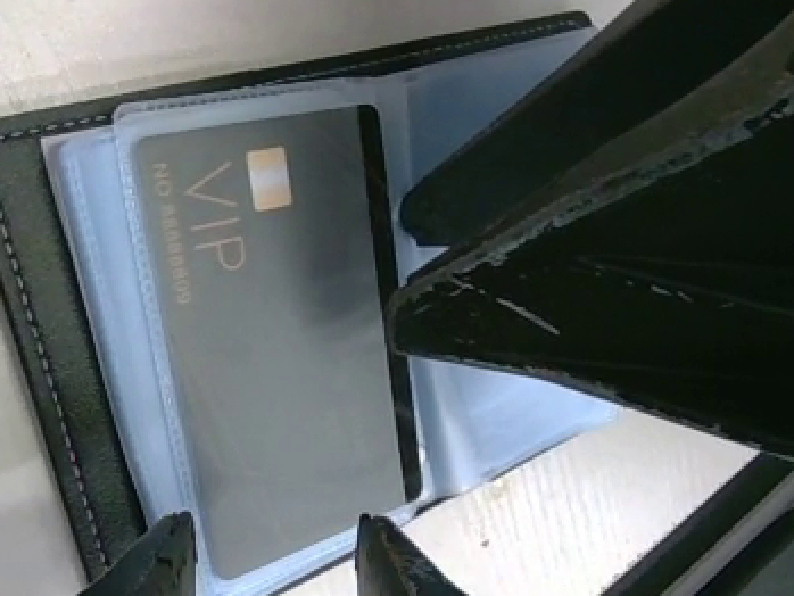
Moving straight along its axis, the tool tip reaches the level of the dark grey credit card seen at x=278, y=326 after 0.045 m.
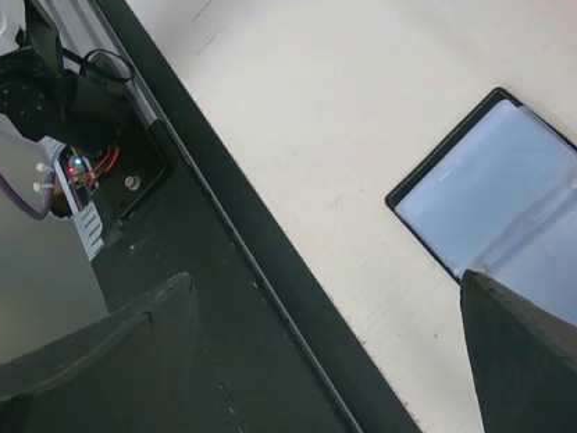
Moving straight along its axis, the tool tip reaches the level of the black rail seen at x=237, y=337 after 0.100 m.
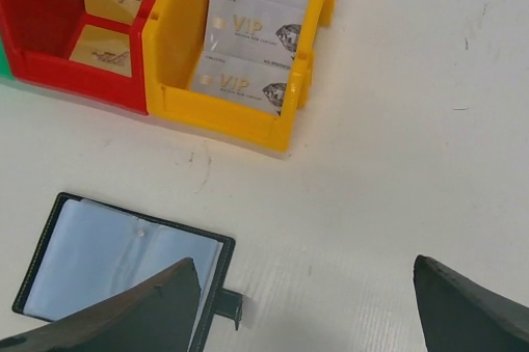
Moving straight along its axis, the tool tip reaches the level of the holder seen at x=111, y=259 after 0.104 m.
